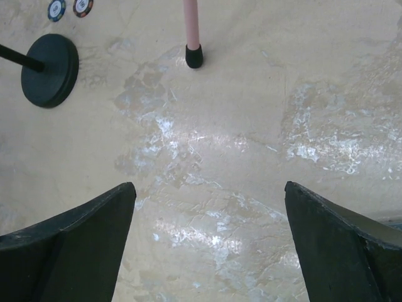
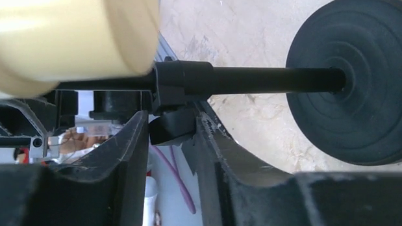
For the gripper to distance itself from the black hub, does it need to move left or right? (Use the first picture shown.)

right

